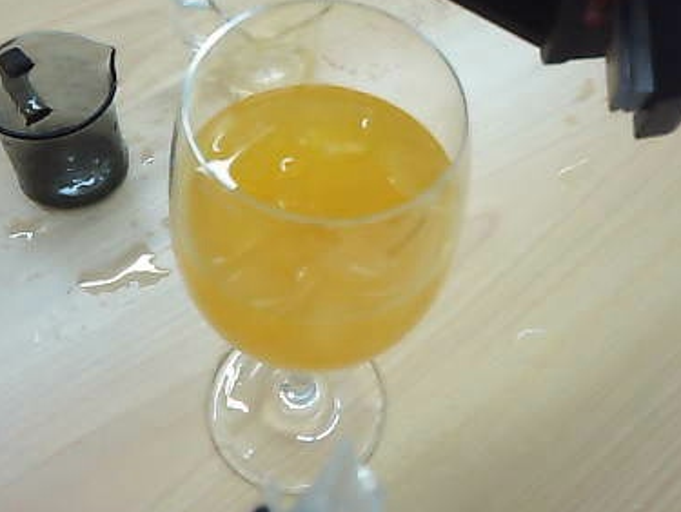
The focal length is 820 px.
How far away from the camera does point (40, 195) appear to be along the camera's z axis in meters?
0.383

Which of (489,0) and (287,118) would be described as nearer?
(489,0)

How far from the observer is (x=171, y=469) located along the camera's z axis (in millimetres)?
338

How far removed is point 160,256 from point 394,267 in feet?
0.725

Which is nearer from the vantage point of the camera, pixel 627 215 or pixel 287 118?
pixel 287 118

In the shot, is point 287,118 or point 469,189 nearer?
point 287,118

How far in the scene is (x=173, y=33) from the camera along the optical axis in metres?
0.451

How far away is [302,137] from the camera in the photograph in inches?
7.88

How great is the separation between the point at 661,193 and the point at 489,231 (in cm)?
9.8

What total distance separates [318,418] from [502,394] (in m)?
0.081

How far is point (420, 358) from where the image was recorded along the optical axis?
0.369m

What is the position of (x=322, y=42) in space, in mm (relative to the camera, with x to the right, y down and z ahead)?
(-4, -52, 199)

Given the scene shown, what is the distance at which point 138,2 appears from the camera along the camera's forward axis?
46.0 cm

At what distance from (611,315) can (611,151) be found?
9.8cm

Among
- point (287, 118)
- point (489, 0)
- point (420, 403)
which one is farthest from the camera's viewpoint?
point (420, 403)

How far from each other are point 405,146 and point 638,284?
23.8 cm

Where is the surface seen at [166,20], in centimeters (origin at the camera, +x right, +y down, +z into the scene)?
(-9.7, -13.1, 45.5)

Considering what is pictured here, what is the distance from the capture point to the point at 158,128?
420mm

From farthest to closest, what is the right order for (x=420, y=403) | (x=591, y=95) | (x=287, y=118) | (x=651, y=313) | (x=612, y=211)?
(x=591, y=95)
(x=612, y=211)
(x=651, y=313)
(x=420, y=403)
(x=287, y=118)

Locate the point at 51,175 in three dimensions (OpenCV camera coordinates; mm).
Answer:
(-128, -36, 368)

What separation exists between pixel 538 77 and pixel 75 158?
0.253m

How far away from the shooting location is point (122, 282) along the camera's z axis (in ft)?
1.234

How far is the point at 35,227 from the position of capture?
38.6 centimetres
